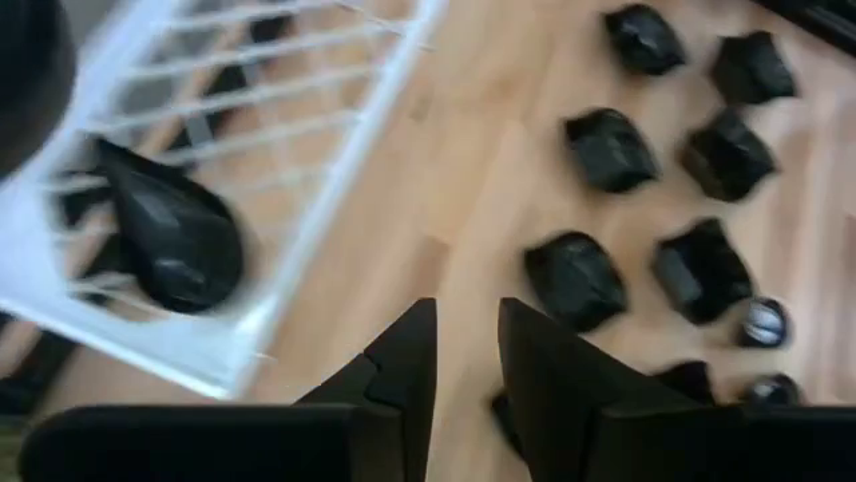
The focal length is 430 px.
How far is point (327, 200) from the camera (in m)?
0.22
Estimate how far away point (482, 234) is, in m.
0.40
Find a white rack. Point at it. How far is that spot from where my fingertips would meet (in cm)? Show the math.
Where the fingertips would meet: pixel (471, 321), depth ≈ 11.0 cm
White rack: pixel (165, 42), depth ≈ 22.2 cm
Ahead = object depth − fingertip depth = 22.2 − 11.0 = 11.2 cm
Right of the fingertips ≈ -14.8 cm
Down from the fingertips ≈ -12.4 cm
Distance = √(ahead² + right² + down²) = √(11.2² + (-14.8)² + (-12.4)²) = 22.3 cm
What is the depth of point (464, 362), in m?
0.37
